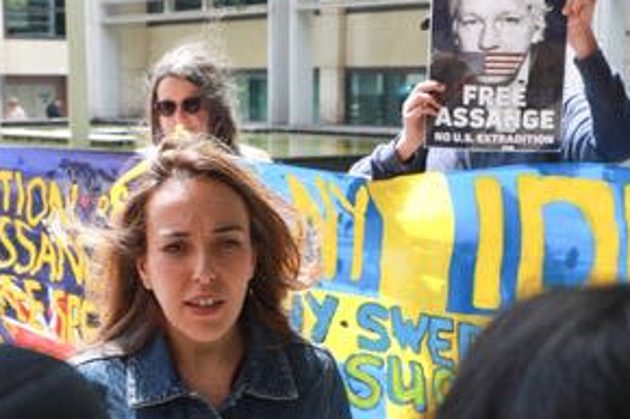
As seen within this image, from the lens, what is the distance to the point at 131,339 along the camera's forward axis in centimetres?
206

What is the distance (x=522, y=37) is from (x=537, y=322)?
2.61 metres

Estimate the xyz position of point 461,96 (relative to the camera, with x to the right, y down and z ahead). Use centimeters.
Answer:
(43, -33, 338)

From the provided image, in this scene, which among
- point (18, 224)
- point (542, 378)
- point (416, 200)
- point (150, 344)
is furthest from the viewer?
point (18, 224)

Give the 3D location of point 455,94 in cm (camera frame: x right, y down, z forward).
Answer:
(41, -34, 337)

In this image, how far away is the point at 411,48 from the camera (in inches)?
1115

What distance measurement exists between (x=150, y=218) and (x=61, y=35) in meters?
43.3

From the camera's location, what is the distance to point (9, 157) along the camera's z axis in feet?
15.3

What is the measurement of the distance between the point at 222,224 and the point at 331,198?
2.01 m

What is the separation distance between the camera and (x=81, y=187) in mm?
4498

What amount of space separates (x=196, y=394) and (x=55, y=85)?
1726 inches

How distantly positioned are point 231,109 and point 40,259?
1.28 m

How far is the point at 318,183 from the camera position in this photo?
4129 mm

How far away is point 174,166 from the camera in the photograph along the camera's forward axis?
2.14m

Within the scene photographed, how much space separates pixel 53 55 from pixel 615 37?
34669 millimetres

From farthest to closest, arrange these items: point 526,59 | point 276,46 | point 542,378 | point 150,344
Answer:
point 276,46 → point 526,59 → point 150,344 → point 542,378

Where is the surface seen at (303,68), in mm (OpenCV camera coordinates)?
(-303, -3675, 30076)

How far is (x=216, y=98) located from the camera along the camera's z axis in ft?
12.2

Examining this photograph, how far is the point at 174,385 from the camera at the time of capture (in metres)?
1.95

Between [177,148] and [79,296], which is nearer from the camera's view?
[177,148]

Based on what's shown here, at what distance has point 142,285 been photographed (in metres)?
2.16

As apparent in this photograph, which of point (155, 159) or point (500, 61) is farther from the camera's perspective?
point (500, 61)

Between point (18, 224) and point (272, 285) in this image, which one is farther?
point (18, 224)
